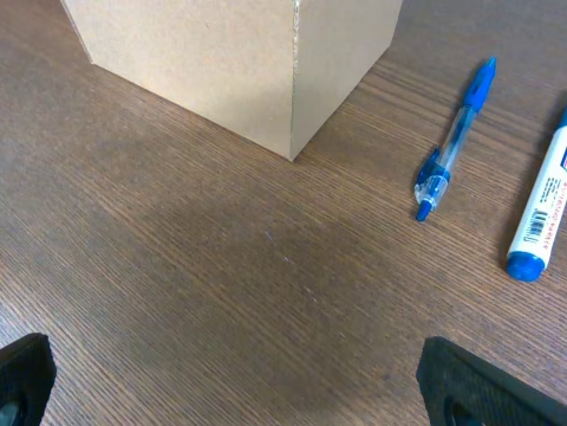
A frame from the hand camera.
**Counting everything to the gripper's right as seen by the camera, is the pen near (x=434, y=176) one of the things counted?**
yes

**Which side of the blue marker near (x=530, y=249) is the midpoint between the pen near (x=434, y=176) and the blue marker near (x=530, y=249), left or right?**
left

